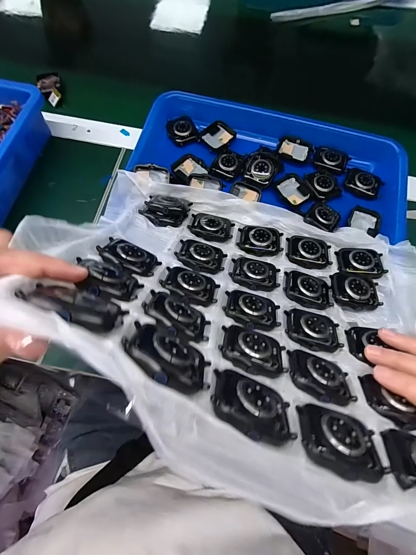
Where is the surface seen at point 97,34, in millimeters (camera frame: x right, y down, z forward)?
(-491, -1083, 1274)

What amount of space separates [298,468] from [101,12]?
1705 millimetres

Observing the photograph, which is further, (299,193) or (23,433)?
(23,433)

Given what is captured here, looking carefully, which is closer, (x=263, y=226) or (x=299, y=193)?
(x=263, y=226)

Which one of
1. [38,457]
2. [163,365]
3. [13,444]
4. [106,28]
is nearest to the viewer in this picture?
[163,365]

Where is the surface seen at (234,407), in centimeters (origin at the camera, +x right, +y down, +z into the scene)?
(1.3, 6.5, 14.3)

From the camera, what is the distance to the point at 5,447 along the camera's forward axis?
58.5 cm

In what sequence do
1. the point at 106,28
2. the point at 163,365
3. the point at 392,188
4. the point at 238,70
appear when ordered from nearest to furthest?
the point at 163,365 → the point at 392,188 → the point at 238,70 → the point at 106,28

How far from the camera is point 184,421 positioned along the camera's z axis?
0.119 m

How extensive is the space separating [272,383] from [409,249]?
0.226 meters

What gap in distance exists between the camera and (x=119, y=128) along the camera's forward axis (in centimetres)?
41.0

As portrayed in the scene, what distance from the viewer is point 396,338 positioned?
231mm

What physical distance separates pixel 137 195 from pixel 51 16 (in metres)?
1.372

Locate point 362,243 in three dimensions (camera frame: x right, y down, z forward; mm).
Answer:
(168, -37, 310)

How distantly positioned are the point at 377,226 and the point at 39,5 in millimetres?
1507

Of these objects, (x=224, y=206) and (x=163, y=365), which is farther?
(x=224, y=206)

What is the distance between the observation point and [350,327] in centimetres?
25.6

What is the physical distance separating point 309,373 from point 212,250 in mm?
139

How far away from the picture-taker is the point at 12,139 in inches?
12.78

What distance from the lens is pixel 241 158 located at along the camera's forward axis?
14.30 inches

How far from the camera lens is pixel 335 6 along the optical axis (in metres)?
0.513

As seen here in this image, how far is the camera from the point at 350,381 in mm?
208

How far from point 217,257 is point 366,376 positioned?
0.513 ft
